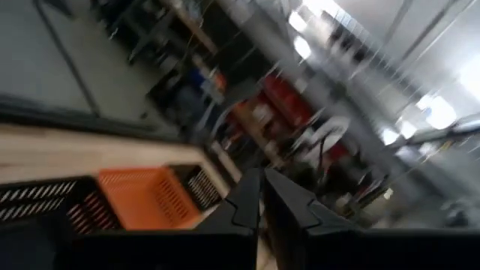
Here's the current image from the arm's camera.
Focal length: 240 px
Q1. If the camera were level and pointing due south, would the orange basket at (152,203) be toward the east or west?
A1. east

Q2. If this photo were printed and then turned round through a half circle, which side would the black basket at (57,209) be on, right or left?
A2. right

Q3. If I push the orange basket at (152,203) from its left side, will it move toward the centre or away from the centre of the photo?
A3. toward the centre

